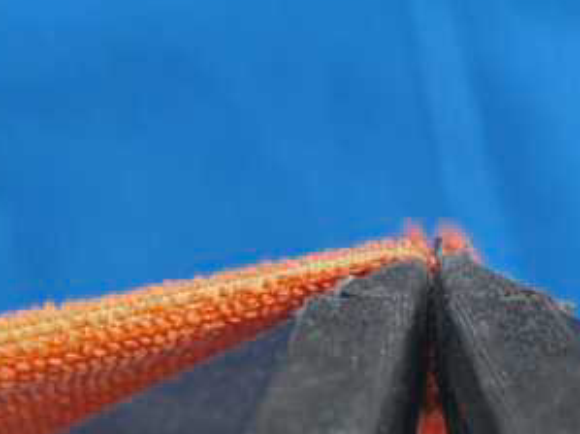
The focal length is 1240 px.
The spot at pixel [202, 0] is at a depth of thirty centimetres.
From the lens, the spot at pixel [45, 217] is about twenty-eight centimetres away.
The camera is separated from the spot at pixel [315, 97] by twenty-nine centimetres.
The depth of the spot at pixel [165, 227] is twenty-eight centimetres.
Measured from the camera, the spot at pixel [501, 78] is twenty-eight centimetres away.
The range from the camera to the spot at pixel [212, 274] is twenty-seven centimetres.
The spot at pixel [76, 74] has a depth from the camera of thirty centimetres.
